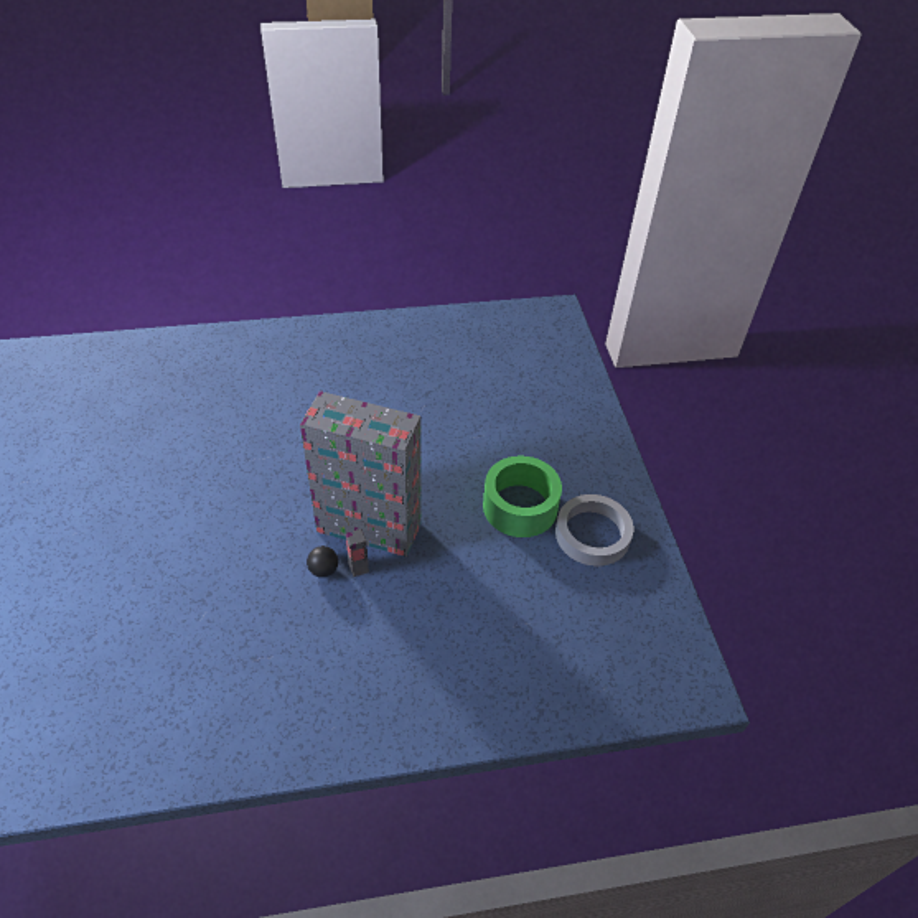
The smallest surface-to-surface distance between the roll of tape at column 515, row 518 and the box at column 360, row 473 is 3 in.
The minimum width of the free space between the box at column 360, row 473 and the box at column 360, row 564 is 1 in.
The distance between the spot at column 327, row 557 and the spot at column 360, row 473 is 5 in.
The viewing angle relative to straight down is 41°.
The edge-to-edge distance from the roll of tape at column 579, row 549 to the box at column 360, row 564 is 10 in.
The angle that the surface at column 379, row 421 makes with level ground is 0°.
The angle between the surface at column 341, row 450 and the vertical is 0°.
